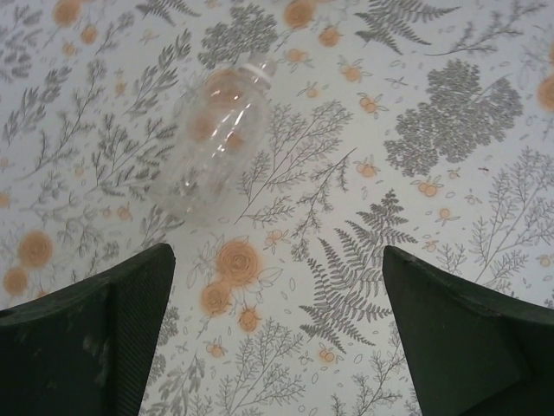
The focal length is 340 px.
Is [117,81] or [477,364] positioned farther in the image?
[117,81]

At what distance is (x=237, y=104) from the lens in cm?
33.9

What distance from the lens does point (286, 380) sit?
32.5cm

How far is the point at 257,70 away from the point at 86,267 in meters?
0.26

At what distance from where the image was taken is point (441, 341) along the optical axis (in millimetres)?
93

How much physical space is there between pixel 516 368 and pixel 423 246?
26.9 cm

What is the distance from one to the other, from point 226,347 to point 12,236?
0.855ft

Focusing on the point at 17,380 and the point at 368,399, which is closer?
the point at 17,380

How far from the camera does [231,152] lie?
0.34 metres

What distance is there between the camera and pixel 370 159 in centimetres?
32.3

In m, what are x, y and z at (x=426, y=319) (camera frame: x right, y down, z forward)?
(0.046, 0.033, 0.102)

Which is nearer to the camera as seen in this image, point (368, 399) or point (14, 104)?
point (368, 399)

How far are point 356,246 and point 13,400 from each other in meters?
0.29

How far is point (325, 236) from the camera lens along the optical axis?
32.5 centimetres

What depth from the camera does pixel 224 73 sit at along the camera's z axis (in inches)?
13.45

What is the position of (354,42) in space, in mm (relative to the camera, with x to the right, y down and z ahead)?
(79, -161, 328)

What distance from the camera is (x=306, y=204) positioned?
0.33 meters
